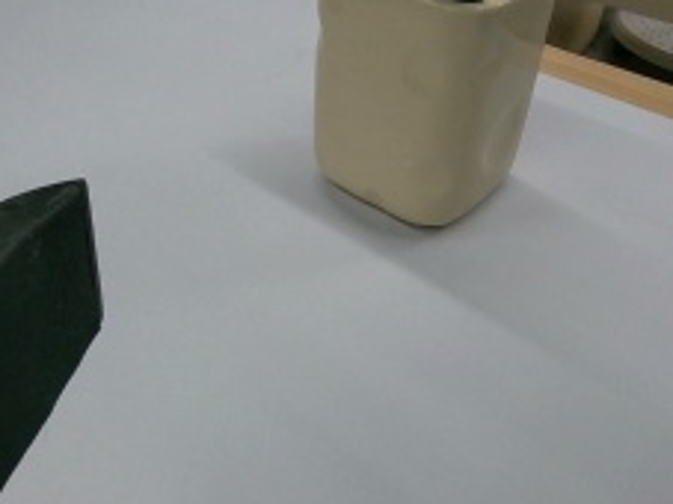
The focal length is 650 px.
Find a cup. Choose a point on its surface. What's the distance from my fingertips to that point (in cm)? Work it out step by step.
Where the fingertips would meet: at (390, 200), depth ≈ 11.2 cm
Cup: at (425, 57), depth ≈ 23.6 cm
Ahead = object depth − fingertip depth = 23.6 − 11.2 = 12.4 cm
Right of the fingertips ≈ 2.3 cm
Down from the fingertips ≈ -4.5 cm
Straight-line distance = √(ahead² + right² + down²) = √(12.4² + 2.3² + (-4.5)²) = 13.4 cm
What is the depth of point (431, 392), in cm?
21.6
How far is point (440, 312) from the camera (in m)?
0.25
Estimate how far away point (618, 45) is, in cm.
196.7
